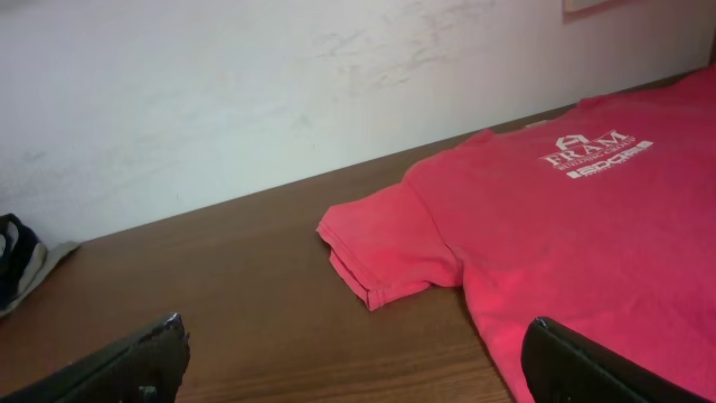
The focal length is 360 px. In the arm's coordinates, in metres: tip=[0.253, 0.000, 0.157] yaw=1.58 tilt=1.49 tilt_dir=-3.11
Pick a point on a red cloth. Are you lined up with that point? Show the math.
Red cloth: at (553, 216)
Going straight down, the gripper lands: below the picture
Error right in the picture ≈ 0.159 m
Error up in the picture ≈ 0.249 m
Picture right, in the arm's axes = (cos(yaw), sin(yaw)) = (cos(1.58), sin(1.58)) = (-0.009, 1.000)
Picture up, in the arm's axes = (-sin(yaw), cos(yaw)) = (-1.000, -0.009)
Move = error right × picture right + error up × picture up = 0.159 × (-0.009, 1.000) + 0.249 × (-1.000, -0.009) = (-0.250, 0.157) m
Goal = tip + move = (0.253, 0.000) + (-0.250, 0.157) = (0.003, 0.157) m
Distance to move = √((-0.250)² + 0.157²) = 0.295 m
Lined up (within 0.02 m)? 0.295 ≥ 0.02, so no
